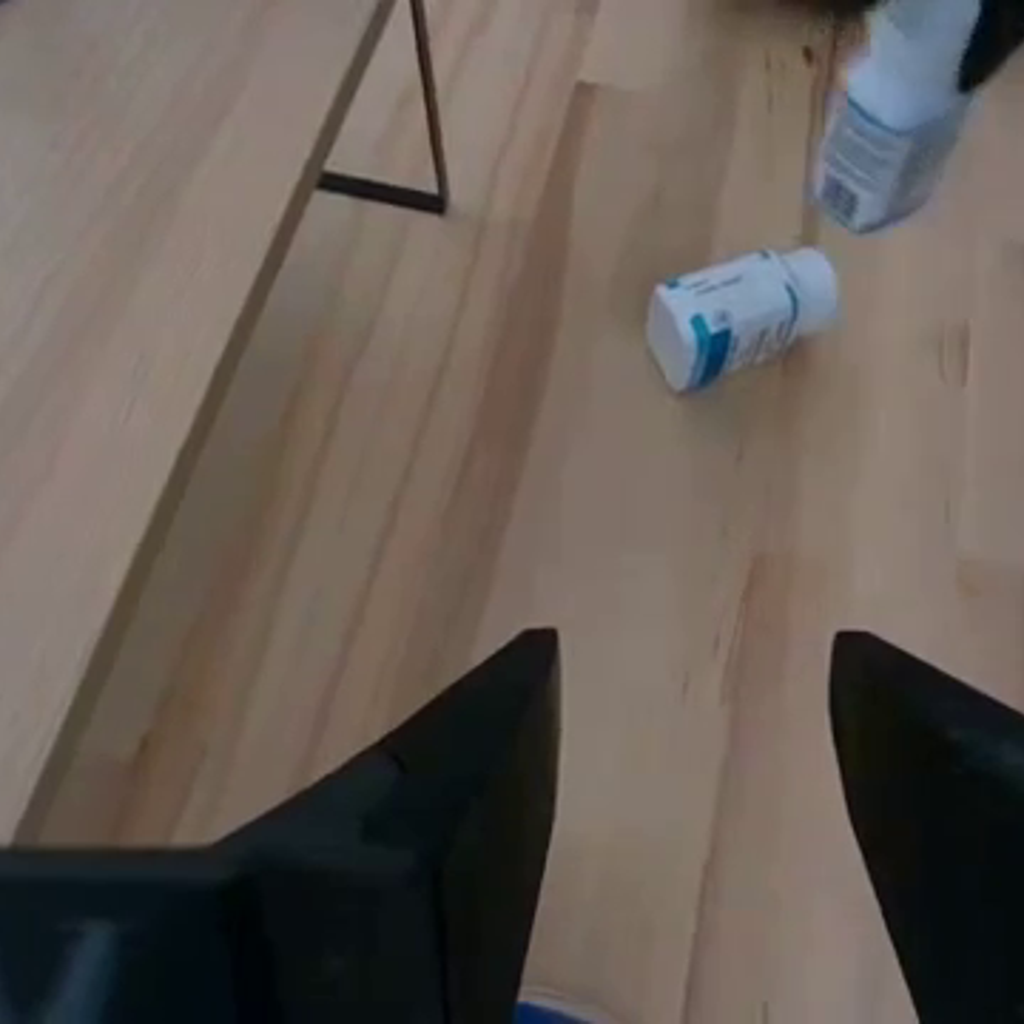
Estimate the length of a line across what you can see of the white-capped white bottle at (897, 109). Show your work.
True span ≈ 4.8 cm
Opposite edges: (838, 92), (960, 129)
Span in pixels = √((960 − 838)² + (129 − 92)²) = 127 px
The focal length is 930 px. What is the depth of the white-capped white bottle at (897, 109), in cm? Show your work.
Distance = focal length × true span ÷ span in pixels = 930 × 4.8 ÷ 127 = 35.1 cm
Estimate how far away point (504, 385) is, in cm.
43.9
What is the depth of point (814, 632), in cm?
40.5
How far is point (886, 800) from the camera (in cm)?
9.0
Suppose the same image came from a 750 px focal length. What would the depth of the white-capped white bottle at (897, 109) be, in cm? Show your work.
Distance = focal length × true span ÷ span in pixels = 750 × 4.8 ÷ 127 = 28.3 cm
